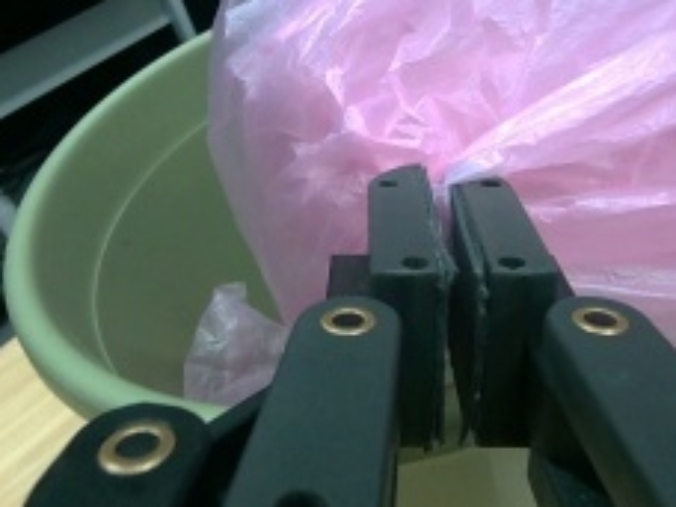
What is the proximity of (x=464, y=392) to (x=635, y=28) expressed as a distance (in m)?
0.10

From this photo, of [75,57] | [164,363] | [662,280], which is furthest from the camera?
[75,57]

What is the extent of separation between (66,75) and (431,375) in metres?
2.06

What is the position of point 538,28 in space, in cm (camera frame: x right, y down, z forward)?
(4.7, -5.3, 14.4)

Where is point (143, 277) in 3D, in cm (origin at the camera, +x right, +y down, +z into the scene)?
(-7.0, 0.8, 24.1)

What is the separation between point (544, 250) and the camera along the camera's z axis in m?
0.08

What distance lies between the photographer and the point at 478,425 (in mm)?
87

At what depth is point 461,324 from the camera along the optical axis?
0.292 ft

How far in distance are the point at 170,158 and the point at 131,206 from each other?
29 millimetres

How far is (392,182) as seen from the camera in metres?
0.11

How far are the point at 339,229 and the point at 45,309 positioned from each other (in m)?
0.08

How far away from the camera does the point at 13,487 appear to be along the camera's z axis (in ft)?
1.25

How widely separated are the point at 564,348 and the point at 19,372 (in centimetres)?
45.1

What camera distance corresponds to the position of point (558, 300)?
0.08 meters

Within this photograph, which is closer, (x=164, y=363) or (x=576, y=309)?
(x=576, y=309)

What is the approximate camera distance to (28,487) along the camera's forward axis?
377 millimetres

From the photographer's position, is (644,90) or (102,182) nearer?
(644,90)

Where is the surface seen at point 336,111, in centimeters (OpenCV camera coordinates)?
(0.0, -3.3, 14.8)

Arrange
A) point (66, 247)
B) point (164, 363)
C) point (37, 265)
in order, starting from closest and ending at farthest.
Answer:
point (37, 265) < point (66, 247) < point (164, 363)

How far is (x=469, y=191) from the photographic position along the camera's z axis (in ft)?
0.34

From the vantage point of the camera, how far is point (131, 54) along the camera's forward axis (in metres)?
2.20

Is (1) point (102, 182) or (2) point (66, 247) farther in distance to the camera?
(1) point (102, 182)

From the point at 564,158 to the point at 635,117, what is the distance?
1.7cm
